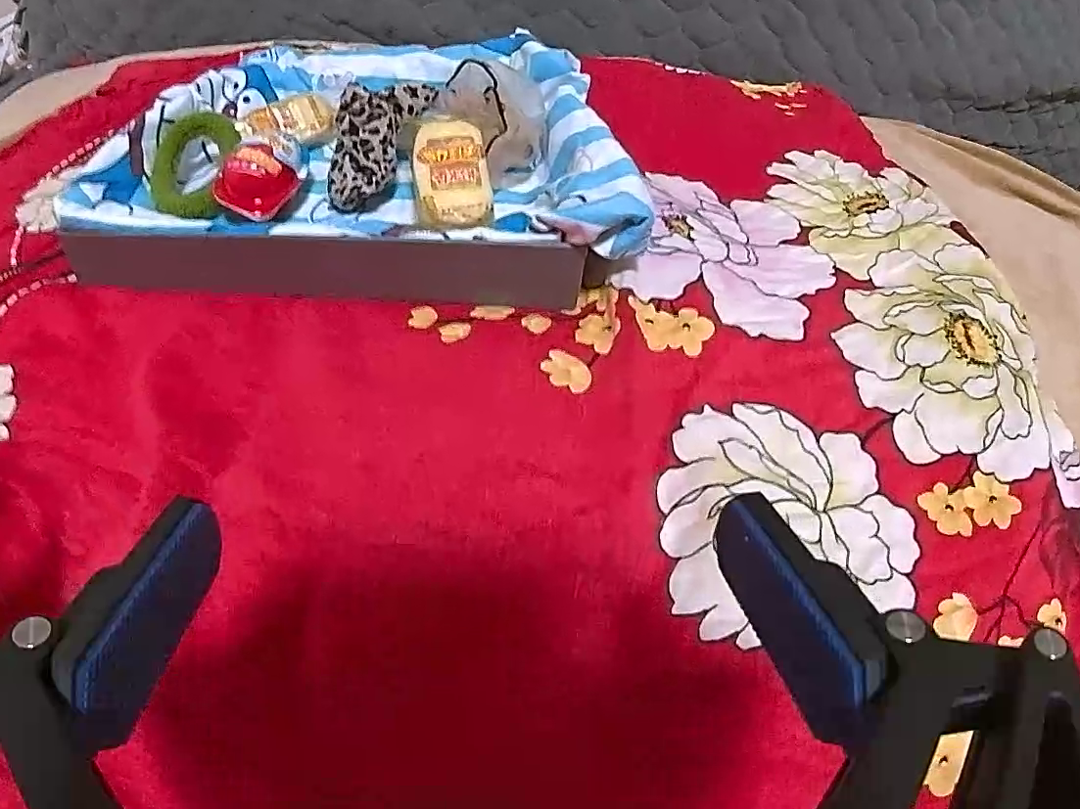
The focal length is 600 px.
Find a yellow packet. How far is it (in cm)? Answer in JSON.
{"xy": [450, 171], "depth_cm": 30.8}
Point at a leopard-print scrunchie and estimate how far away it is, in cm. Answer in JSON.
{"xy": [366, 153], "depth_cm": 33.0}
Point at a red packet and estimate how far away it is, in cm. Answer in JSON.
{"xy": [255, 187], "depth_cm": 32.3}
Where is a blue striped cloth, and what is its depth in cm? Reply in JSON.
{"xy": [576, 171], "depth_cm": 31.2}
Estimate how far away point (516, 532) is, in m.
0.20
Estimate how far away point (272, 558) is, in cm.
18.9
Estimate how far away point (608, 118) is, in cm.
45.1
